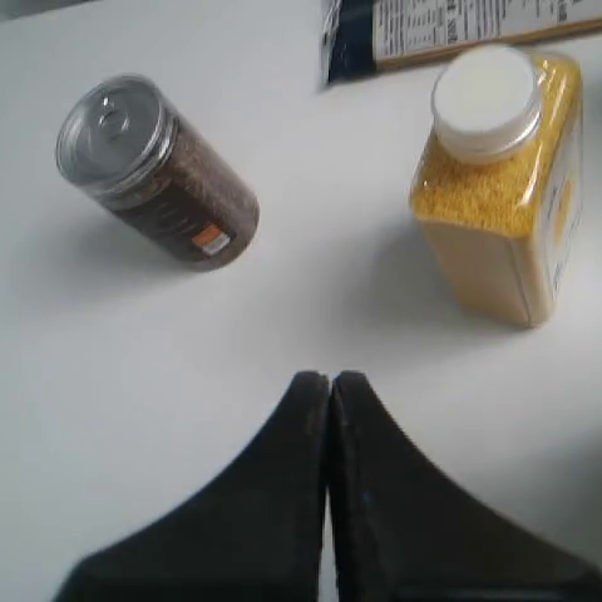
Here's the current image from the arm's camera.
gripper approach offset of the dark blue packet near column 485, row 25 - 35cm
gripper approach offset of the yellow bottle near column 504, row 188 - 15cm
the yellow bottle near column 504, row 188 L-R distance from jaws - right: 7cm
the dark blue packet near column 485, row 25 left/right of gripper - right
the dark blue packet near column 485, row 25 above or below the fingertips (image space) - above
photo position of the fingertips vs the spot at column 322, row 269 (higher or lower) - lower
